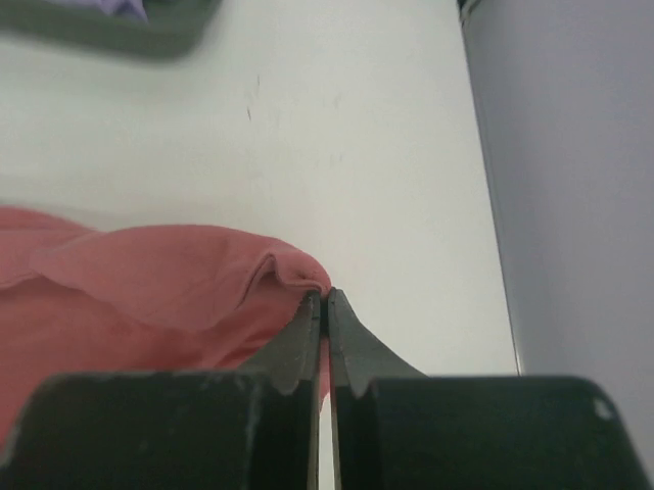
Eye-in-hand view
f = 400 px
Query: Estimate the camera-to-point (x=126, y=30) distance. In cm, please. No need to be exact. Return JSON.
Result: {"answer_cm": 34}
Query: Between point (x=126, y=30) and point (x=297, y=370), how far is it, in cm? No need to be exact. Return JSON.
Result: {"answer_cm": 38}
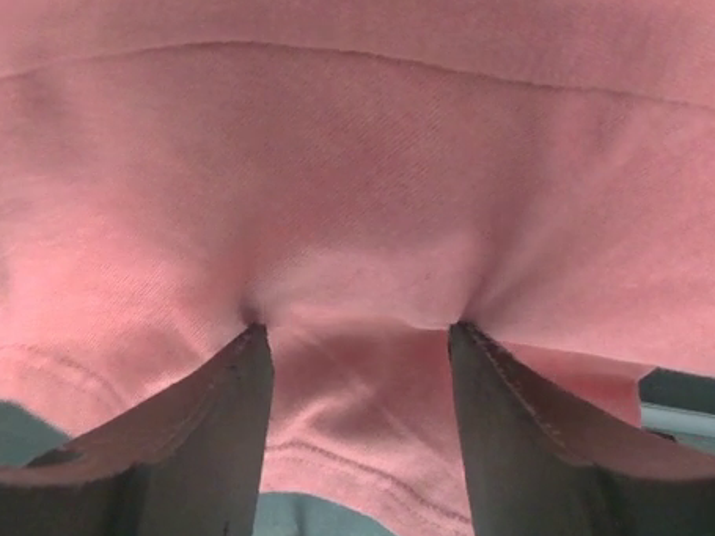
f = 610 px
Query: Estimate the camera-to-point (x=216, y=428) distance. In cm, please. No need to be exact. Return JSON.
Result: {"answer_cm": 9}
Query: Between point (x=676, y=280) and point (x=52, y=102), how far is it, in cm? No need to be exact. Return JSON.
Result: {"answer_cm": 13}
